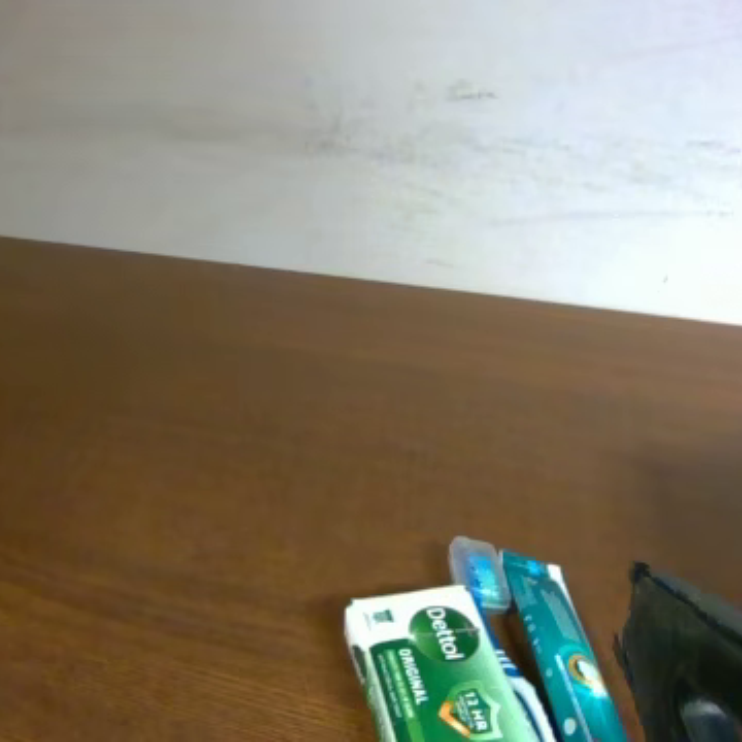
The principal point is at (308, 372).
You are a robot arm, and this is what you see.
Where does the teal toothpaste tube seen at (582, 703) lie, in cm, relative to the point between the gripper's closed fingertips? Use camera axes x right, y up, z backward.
(10.4, -9.1, -15.5)

